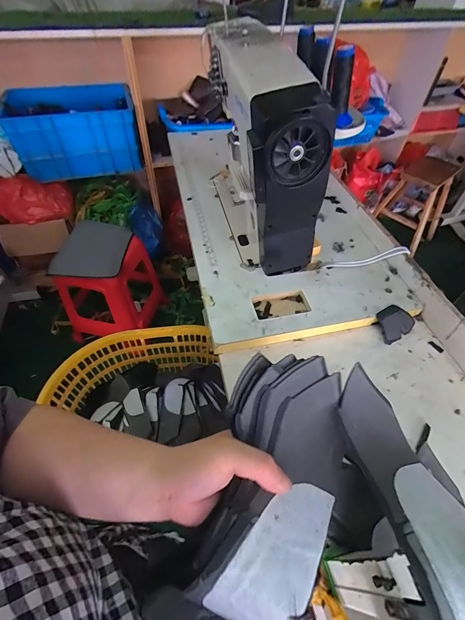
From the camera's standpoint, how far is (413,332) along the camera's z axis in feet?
2.419

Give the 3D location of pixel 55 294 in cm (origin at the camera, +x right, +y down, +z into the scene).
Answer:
(-103.2, -8.8, 175.4)

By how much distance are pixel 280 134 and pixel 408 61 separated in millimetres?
1715

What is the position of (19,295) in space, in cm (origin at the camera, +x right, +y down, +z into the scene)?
(-118.9, -8.2, 167.7)

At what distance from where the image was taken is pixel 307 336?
0.722 metres

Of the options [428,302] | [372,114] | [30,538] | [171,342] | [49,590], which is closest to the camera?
[49,590]

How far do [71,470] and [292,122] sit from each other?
0.529 metres

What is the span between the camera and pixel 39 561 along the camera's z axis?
7.23 inches

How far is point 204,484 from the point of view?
9.59 inches

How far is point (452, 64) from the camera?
1.625 m

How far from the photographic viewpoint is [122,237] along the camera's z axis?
1485 mm

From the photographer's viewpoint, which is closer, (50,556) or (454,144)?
(50,556)

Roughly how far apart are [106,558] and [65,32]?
6.270 ft

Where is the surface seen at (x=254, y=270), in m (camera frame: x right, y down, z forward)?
(0.061, -0.111, 0.837)

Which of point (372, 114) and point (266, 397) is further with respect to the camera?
point (372, 114)

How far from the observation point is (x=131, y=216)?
1822mm

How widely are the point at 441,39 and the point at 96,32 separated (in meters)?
1.587

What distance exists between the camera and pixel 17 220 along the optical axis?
5.257 feet

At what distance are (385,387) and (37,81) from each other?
7.348 ft

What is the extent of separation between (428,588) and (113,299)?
140.2 cm

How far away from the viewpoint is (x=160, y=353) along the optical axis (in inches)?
40.28

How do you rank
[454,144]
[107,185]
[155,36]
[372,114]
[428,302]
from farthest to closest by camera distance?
[454,144] → [107,185] → [372,114] → [155,36] → [428,302]

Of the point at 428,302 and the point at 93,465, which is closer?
the point at 93,465
